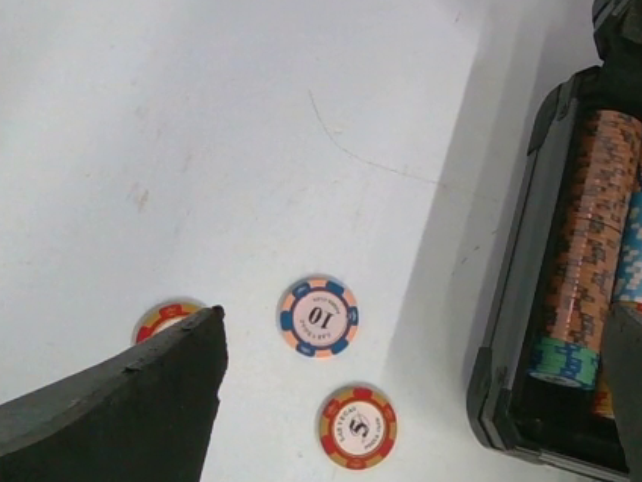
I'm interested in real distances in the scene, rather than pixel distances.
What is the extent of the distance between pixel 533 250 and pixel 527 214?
2.5 cm

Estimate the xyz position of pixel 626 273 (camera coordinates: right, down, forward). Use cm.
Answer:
(16.8, 1.8, 33.8)

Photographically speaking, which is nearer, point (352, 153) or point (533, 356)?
point (533, 356)

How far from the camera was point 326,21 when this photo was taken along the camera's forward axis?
374mm

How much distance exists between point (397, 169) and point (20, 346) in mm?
203

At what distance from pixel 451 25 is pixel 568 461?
0.257m

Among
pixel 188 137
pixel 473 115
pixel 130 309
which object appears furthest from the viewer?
pixel 473 115

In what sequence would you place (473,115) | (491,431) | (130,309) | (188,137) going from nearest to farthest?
(491,431) → (130,309) → (188,137) → (473,115)

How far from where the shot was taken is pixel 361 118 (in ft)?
1.201

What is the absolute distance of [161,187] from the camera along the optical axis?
1.112ft

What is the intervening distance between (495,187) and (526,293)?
0.270ft

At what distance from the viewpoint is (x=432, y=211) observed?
0.362m

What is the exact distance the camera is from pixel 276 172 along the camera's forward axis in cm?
35.1

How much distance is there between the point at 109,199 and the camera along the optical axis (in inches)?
13.11

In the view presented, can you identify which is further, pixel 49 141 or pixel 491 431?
pixel 49 141

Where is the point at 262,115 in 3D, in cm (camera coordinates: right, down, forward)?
(-3.0, -6.7, 35.6)

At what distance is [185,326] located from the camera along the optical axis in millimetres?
134

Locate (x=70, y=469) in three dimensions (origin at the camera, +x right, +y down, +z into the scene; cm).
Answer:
(-3.2, 2.9, 8.9)

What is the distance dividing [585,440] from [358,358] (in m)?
0.122

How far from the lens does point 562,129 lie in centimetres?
33.5

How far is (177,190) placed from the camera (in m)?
0.340

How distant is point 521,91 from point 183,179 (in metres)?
0.207
